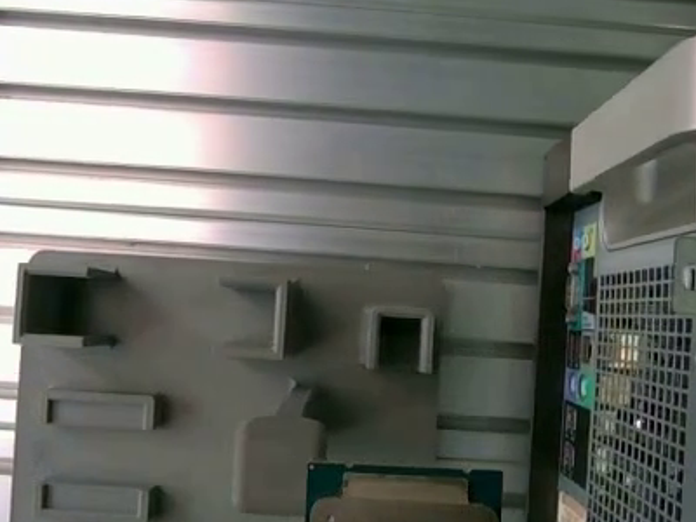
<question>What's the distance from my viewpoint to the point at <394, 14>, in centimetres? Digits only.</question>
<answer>37.9</answer>
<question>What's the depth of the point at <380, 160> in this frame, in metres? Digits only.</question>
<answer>0.373</answer>
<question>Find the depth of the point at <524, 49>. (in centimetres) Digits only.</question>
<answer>37.7</answer>
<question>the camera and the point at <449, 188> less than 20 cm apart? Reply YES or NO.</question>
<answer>NO</answer>
